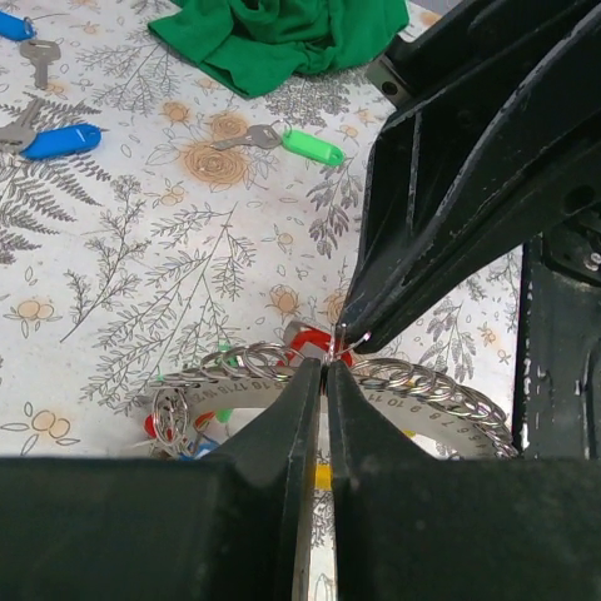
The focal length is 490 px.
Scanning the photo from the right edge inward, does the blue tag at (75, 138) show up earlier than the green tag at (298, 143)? no
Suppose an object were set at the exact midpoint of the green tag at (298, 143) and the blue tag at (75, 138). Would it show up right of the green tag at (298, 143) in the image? no
